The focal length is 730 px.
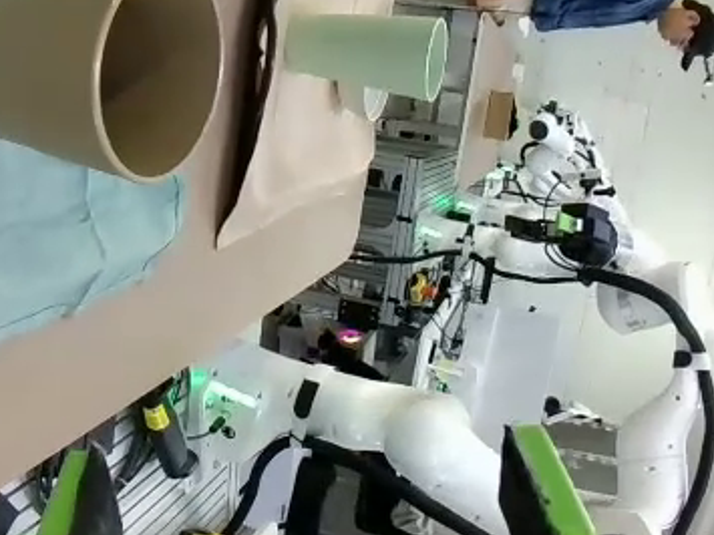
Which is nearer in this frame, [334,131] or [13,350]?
[13,350]

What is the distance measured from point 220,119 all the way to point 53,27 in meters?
0.428

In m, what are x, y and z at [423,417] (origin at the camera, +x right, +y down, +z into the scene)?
(0.090, 0.204, 0.978)

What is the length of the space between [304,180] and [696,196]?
4547mm

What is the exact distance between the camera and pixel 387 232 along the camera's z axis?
8.186 ft

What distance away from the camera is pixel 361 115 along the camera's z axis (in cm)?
99.4

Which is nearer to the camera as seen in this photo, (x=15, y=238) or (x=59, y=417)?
(x=15, y=238)

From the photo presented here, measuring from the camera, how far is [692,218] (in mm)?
4713

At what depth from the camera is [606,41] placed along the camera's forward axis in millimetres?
4659

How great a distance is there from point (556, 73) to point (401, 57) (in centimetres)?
451.5

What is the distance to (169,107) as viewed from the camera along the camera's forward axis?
306mm

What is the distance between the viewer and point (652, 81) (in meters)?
4.619

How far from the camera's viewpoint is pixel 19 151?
41.0 cm

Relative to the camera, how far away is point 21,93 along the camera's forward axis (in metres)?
0.245

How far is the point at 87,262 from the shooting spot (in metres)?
0.472

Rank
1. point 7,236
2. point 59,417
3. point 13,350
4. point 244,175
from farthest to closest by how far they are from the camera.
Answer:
point 244,175
point 59,417
point 13,350
point 7,236

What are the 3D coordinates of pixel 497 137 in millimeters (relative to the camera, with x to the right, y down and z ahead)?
(514, -470, 2601)

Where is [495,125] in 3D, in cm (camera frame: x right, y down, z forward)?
(50.2, -50.9, 257.1)

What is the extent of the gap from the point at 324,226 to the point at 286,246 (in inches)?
5.69

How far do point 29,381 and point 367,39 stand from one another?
0.443m

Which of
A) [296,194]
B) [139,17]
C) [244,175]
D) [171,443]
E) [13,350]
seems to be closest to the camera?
[139,17]

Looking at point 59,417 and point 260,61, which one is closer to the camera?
point 59,417

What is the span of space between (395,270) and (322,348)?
2.828 feet
